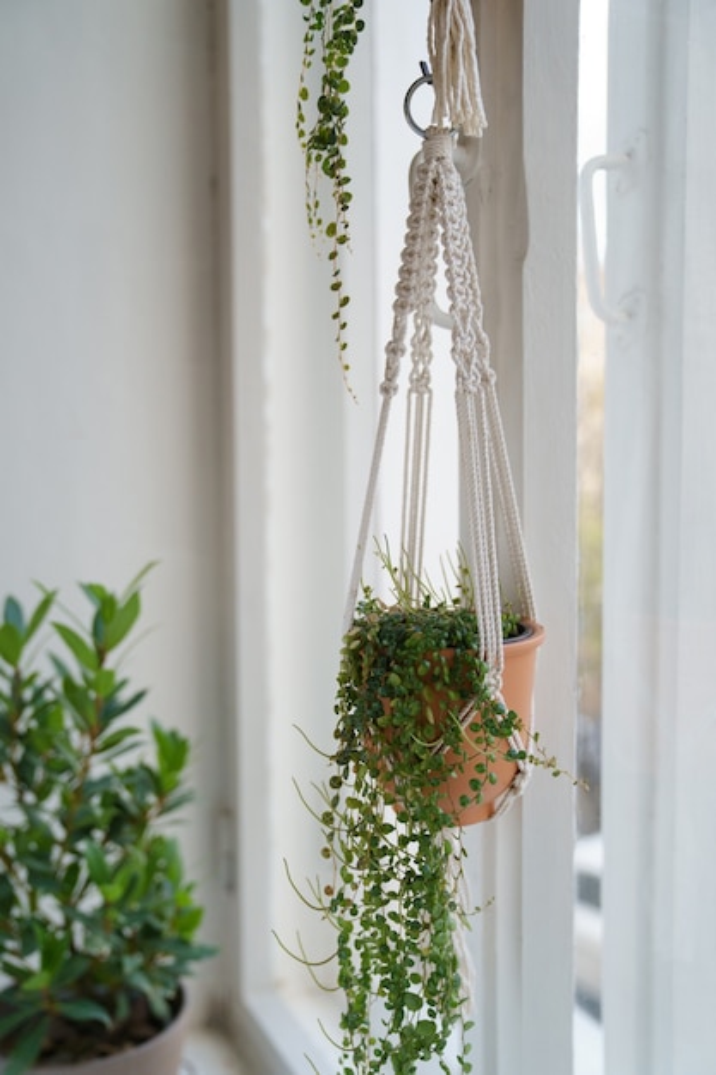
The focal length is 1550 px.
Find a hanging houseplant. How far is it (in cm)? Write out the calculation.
Location: (414, 816)
Edges: (387, 1070), (462, 572)
Size in the image = √((462 − 387)² + (1070 − 572)²) = 504 px
Real size ≈ 34.5 cm
Depth = focal length × real size ÷ size in the image = 1550 × 34.5 ÷ 504 = 106.1 cm
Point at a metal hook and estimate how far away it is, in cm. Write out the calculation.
Location: (411, 95)
Edges: (412, 131), (423, 60)
Size in the image = √((423 − 412)² + (131 − 60)²) = 72 px
Real size ≈ 5.1 cm
Depth = focal length × real size ÷ size in the image = 1550 × 5.1 ÷ 72 = 109.8 cm
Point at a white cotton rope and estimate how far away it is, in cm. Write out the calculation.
Location: (469, 402)
Edges: (428, 134), (495, 691)
Size in the image = √((495 − 428)² + (691 − 134)²) = 561 px
Real size ≈ 37.9 cm
Depth = focal length × real size ÷ size in the image = 1550 × 37.9 ÷ 561 = 104.7 cm
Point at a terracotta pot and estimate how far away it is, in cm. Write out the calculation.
Location: (500, 766)
Edges: (459, 823), (538, 624)
Size in the image = √((538 − 459)² + (823 − 624)²) = 214 px
Real size ≈ 14.5 cm
Depth = focal length × real size ÷ size in the image = 1550 × 14.5 ÷ 214 = 105.0 cm
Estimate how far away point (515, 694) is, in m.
1.057
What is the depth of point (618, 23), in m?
1.093
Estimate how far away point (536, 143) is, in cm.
114.9
